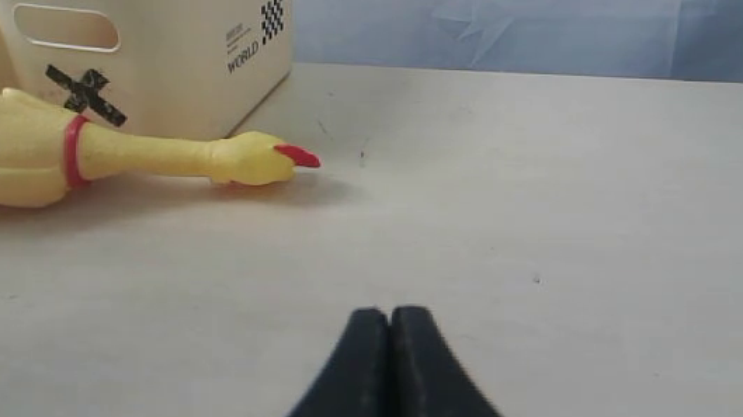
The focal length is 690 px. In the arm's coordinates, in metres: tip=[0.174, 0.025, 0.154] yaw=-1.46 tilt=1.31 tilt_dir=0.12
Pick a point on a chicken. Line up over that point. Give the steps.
Chicken: pixel (16, 149)
Spot straight below the gripper: below the picture
Gap right in the picture ~ -0.237 m
Gap up in the picture ~ 0.296 m
Picture right, in the arm's axes = (cos(yaw), sin(yaw)) = (cos(-1.46), sin(-1.46)) = (0.111, -0.994)
Picture up, in the arm's axes = (-sin(yaw), cos(yaw)) = (0.994, 0.111)
Move = gap right * picture right + gap up * picture up = -0.237 * (0.111, -0.994) + 0.296 * (0.994, 0.111) = (0.268, 0.268) m
Target = tip + move = (0.174, 0.025) + (0.268, 0.268) = (0.442, 0.293) m
Length of the move = sqrt(0.268**2 + 0.268**2) = 0.379 m
Lined up already (within 0.02 m)? 0.379 >= 0.02, so no
